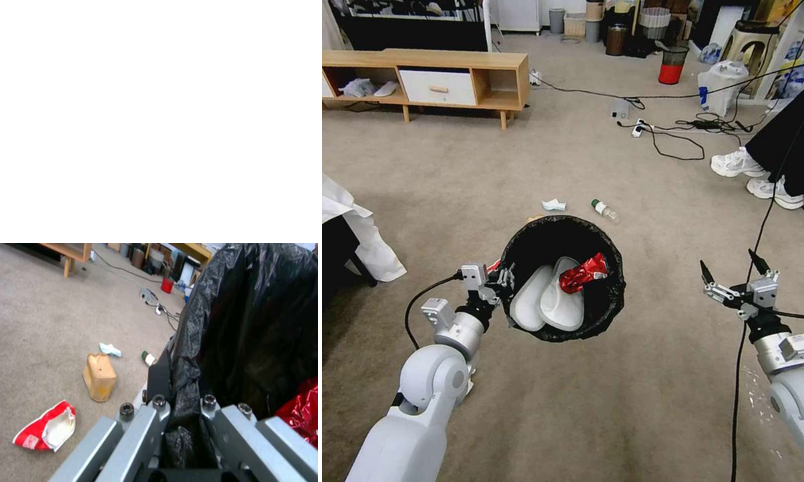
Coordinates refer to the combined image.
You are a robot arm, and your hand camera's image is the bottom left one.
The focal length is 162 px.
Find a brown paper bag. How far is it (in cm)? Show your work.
Position in the image: (99, 376)
Endpoints: (84, 382), (114, 371)
Apparent size = √((114 − 84)² + (382 − 371)²) = 32 px
Physical size ≈ 12.9 cm
Distance = focal length × physical size / apparent size = 162 × 12.9 / 32 = 65.3 cm
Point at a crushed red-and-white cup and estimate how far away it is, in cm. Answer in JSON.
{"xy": [46, 427], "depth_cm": 44.6}
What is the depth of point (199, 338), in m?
0.119
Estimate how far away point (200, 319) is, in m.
0.123
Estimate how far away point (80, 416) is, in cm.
57.9
